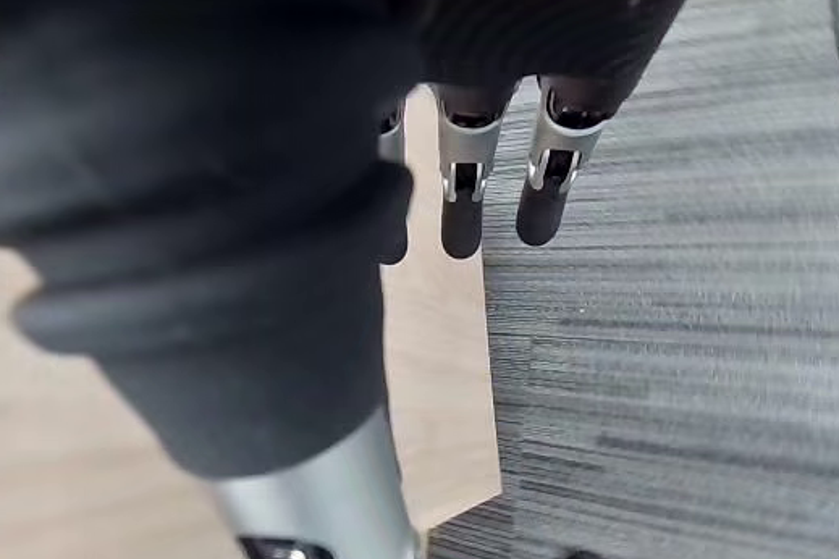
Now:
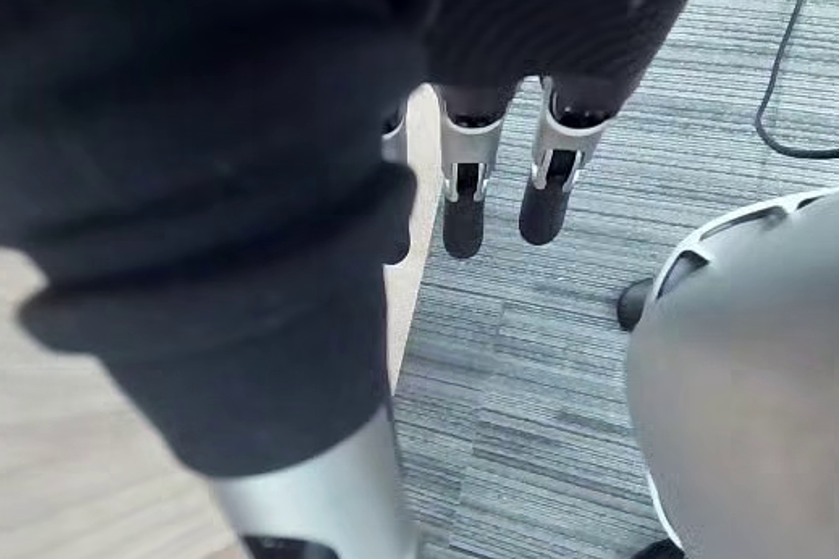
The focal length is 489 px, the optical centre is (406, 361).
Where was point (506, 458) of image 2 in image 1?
[554, 487]
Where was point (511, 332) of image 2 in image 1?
[542, 365]
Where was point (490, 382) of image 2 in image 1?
[528, 414]
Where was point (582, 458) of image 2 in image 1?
[630, 481]
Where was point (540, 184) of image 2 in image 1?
on the gripper
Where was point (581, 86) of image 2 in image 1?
on the gripper
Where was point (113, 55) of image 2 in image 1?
on the gripper
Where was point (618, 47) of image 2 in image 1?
on the gripper
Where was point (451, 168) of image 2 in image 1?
on the gripper
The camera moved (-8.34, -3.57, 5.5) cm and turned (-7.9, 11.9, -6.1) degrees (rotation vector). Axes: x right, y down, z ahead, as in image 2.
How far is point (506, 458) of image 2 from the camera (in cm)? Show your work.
Same point in image 1: (554, 487)
Lens distortion: small
With the camera's turn undone = (554, 487) rotated by (7.9, -11.9, 6.1) degrees = (436, 423)
Parallax in x = 436 − 506 = -70 px
Pixels from centre = 436 − 406 = 30 px
Depth = (focal length × move right − pixels from centre × move ahead) ÷ parallax = (489 × (-8.34) − 30 × 5.5) ÷ (-70) = (-4078.26 − 165) ÷ (-70) = -4243.26 ÷ (-70) = 60.6 cm
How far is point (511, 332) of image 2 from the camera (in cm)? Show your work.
Same point in image 1: (542, 365)
Lens distortion: small
With the camera's turn undone = (542, 365) rotated by (7.9, -11.9, 6.1) degrees = (440, 307)
Parallax in x = 440 − 511 = -71 px
Pixels from centre = 440 − 406 = 34 px
Depth = (focal length × move right − pixels from centre × move ahead) ÷ parallax = (489 × (-8.34) − 34 × 5.5) ÷ (-71) = (-4078.26 − 187) ÷ (-71) = -4265.26 ÷ (-71) = 60.1 cm
